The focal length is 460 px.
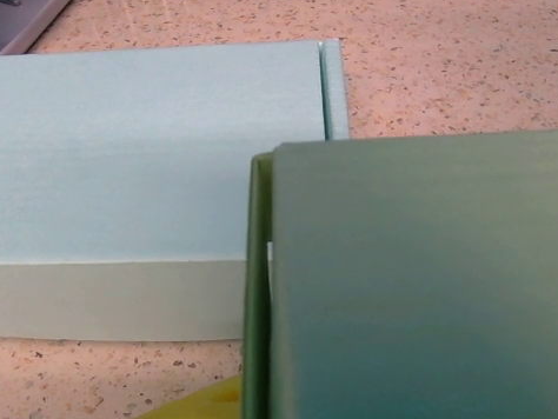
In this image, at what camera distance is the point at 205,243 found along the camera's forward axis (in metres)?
0.121

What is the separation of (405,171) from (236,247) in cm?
5.7

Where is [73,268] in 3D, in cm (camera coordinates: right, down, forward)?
(-5.5, 1.6, 12.1)

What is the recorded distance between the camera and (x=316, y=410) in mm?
50

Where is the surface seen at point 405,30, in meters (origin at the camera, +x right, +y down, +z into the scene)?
(0.071, -0.100, 0.261)

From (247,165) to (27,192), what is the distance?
0.067 m

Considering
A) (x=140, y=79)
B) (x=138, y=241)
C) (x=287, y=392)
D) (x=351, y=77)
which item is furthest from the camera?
(x=351, y=77)

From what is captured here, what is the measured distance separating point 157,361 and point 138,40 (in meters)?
0.197

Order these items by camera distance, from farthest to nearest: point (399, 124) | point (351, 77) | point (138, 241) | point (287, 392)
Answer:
1. point (351, 77)
2. point (399, 124)
3. point (138, 241)
4. point (287, 392)

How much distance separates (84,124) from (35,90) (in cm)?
3.1

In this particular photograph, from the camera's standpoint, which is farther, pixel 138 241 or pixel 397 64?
pixel 397 64

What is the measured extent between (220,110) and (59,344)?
0.096 m

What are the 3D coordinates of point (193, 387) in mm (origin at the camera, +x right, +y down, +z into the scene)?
(-26, 55, 138)

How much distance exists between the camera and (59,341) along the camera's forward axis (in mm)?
151

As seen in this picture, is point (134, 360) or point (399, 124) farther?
point (399, 124)

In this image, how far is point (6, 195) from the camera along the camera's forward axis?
136mm

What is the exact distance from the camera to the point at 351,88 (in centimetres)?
23.0

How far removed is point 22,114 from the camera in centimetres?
16.0

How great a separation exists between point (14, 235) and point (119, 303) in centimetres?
3.4

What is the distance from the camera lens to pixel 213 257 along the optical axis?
11.9cm

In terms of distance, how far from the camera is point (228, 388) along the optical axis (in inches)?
3.12

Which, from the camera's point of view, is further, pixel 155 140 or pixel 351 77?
pixel 351 77

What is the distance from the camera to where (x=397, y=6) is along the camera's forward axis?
0.911ft
